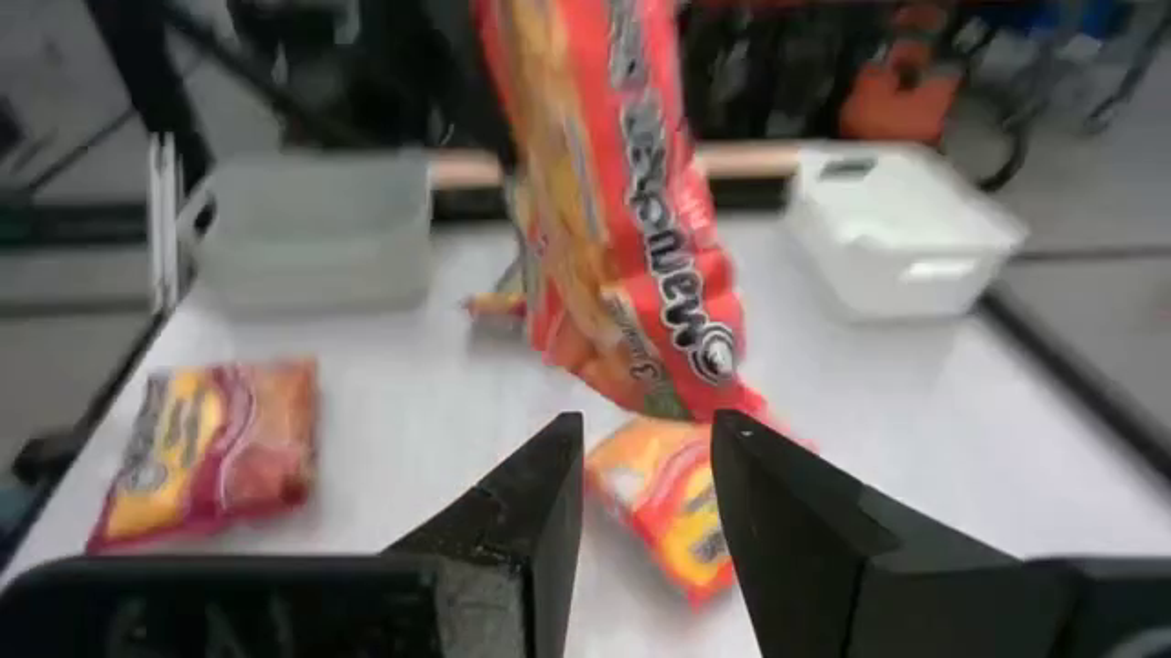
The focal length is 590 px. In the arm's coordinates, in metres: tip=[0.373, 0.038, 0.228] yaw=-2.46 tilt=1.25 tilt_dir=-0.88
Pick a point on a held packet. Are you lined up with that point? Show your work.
Held packet: pixel (613, 203)
Spot straight below the gripper: below the image
Offset right in the image: about -0.005 m
Offset up in the image: about 0.037 m
Image right, in the arm's axes = (cos(yaw), sin(yaw)) = (cos(-2.46), sin(-2.46)) = (-0.777, -0.630)
Image up, in the arm's axes = (-sin(yaw), cos(yaw)) = (0.630, -0.777)
Move = offset right * image right + offset up * image up = -0.005 * (-0.777, -0.630) + 0.037 * (0.630, -0.777) = (0.027, -0.026) m
Target = tip + move = (0.373, 0.038) + (0.027, -0.026) = (0.400, 0.012) m
Length of the move = sqrt(0.027^2 + (-0.026)^2) = 0.037 m
Lined up (within 0.02 m)? 0.037 >= 0.02, so no
